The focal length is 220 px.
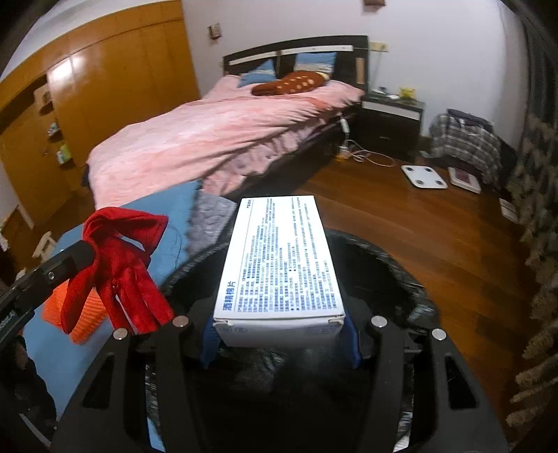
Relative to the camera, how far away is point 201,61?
241.6 centimetres

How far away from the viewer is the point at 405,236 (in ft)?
3.01

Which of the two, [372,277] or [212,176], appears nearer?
[372,277]

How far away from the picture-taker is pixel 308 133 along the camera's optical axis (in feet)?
3.92

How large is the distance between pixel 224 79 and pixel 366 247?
268.2 centimetres

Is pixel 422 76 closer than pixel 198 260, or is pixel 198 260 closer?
pixel 198 260

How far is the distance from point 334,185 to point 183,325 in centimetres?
130.5

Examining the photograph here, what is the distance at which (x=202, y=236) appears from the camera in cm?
47.6

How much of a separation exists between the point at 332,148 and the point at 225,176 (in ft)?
3.08

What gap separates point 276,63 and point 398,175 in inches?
67.93

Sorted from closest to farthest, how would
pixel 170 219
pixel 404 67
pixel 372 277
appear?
pixel 372 277, pixel 170 219, pixel 404 67

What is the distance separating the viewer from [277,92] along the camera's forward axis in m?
1.27

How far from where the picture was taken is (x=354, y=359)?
0.06 m

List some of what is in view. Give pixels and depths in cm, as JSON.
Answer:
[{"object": "white box", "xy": [279, 258], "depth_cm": 10.5}, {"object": "black trash bin", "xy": [384, 265], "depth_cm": 24.2}]

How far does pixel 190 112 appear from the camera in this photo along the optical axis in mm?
1359

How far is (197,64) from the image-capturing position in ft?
8.19

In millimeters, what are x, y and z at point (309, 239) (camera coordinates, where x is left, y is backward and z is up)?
(-16, -115, -6)

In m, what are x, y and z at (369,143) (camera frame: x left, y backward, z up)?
(-0.729, -1.544, 0.701)
